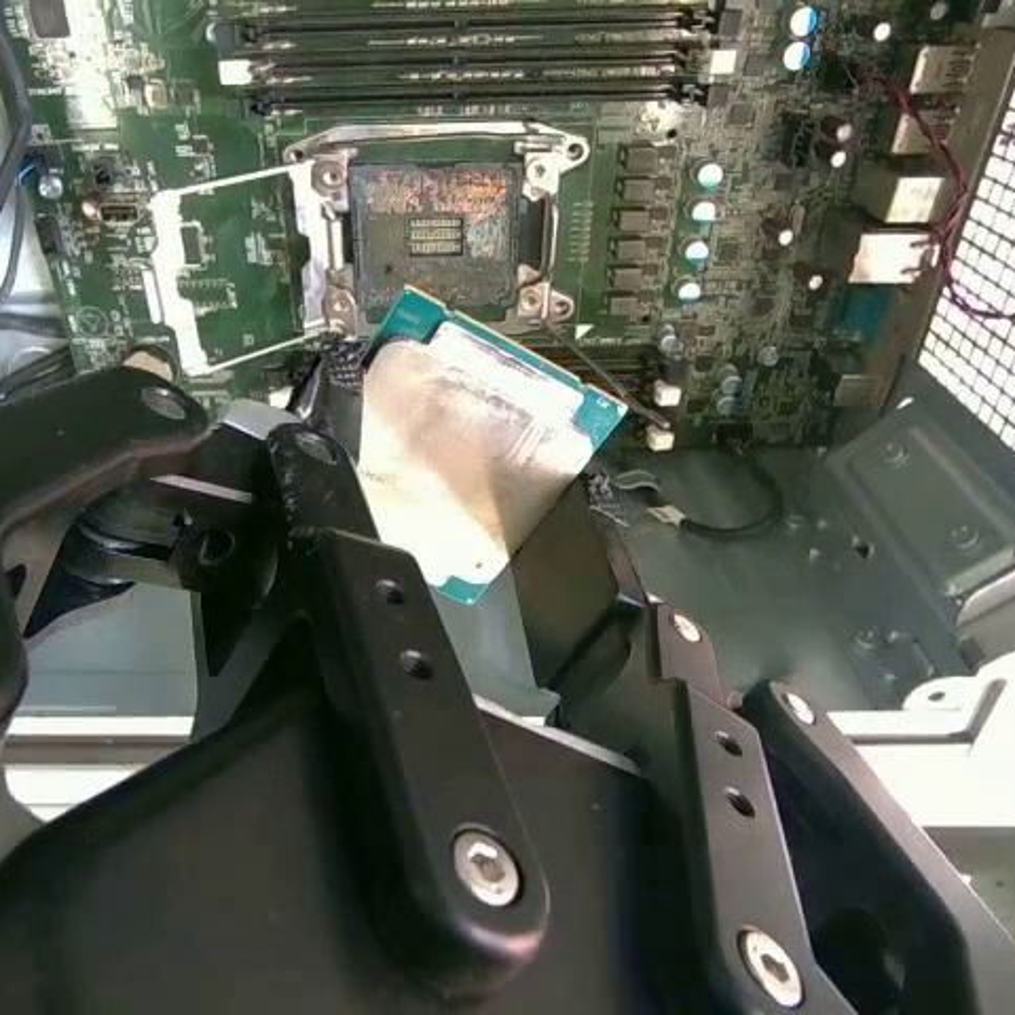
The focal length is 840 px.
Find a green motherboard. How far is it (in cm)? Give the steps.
Location: (684, 195)
Edges: (39, 224), (929, 224)
Apparent span = 929 - 39 = 890 px
True span ≈ 30.0 cm
Depth = focal length × true span / apparent span = 840 × 30.0 / 890 = 28.3 cm
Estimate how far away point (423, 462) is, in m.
0.145
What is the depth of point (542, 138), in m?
0.278
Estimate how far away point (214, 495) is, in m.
0.105
